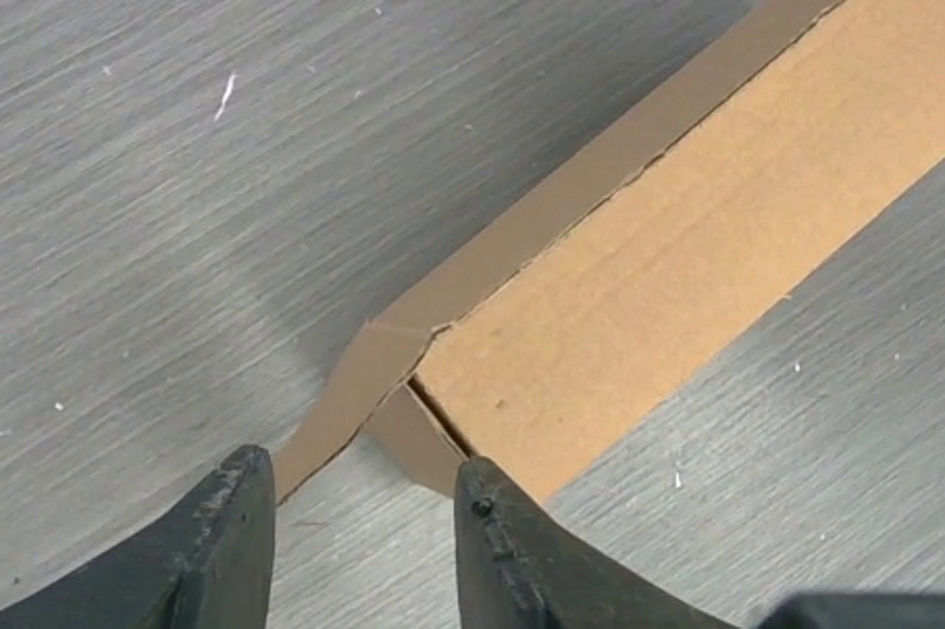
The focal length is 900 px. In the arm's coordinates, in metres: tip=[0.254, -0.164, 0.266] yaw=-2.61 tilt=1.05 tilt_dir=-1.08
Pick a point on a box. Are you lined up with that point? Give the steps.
Box: pixel (548, 334)
Going straight down, the gripper lands at: (333, 495)
Error right in the image ~ 0.050 m
Error up in the image ~ 0.036 m
Image right, in the arm's axes = (cos(yaw), sin(yaw)) = (cos(-2.61), sin(-2.61)) = (-0.862, -0.507)
Image up, in the arm's axes = (-sin(yaw), cos(yaw)) = (0.507, -0.862)
Move = error right * image right + error up * image up = 0.050 * (-0.862, -0.507) + 0.036 * (0.507, -0.862) = (-0.025, -0.056) m
New position = tip + move = (0.254, -0.164) + (-0.025, -0.056) = (0.229, -0.220) m
Distance to move = sqrt((-0.025)**2 + (-0.056)**2) = 0.061 m
Lined up (within 0.02 m)? 0.061 >= 0.02, so no
